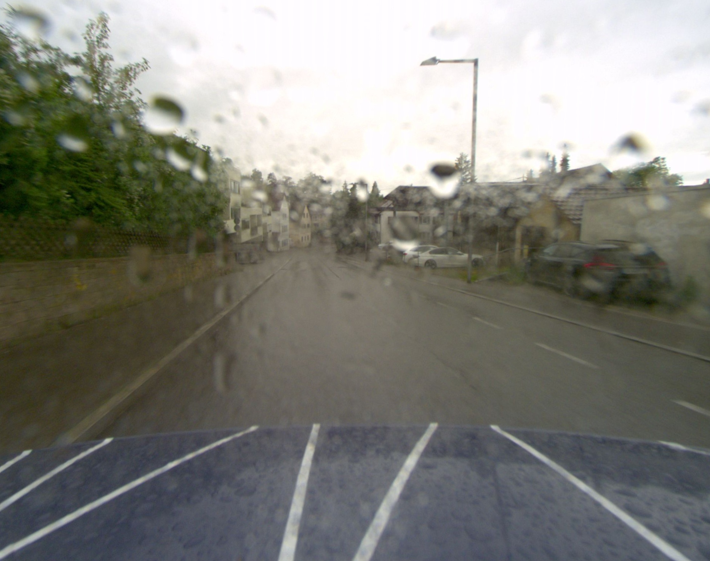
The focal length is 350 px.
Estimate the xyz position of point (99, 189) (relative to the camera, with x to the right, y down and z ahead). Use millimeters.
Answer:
(-6106, -2156, 7460)

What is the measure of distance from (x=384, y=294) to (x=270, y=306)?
394cm

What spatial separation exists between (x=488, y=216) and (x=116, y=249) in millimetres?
21612

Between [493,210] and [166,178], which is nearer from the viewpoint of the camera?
[166,178]

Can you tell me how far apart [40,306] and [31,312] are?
0.71 feet

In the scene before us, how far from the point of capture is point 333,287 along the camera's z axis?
14090 mm

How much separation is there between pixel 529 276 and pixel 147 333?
1191cm

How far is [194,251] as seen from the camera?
43.3 feet

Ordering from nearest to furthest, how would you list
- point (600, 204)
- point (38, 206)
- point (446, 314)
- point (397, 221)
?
point (38, 206), point (446, 314), point (600, 204), point (397, 221)

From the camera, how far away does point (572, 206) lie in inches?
573

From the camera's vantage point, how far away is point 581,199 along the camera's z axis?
15.1m

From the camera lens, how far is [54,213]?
6.49 meters

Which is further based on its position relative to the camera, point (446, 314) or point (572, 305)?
point (572, 305)

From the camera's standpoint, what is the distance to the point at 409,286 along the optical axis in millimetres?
14246

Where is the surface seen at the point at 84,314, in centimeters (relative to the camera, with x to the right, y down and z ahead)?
(-514, 65, 610)

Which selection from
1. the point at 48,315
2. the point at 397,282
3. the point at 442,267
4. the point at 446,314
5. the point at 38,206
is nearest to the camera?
the point at 48,315

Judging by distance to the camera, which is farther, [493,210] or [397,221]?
[397,221]

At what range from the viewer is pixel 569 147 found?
49.2 m

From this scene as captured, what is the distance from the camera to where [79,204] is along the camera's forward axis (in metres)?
6.97

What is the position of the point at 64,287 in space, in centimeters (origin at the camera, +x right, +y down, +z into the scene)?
(-513, 13, 561)

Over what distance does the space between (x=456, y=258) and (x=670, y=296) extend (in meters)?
13.5

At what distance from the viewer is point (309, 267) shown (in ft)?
86.2

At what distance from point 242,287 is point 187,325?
6.31 meters
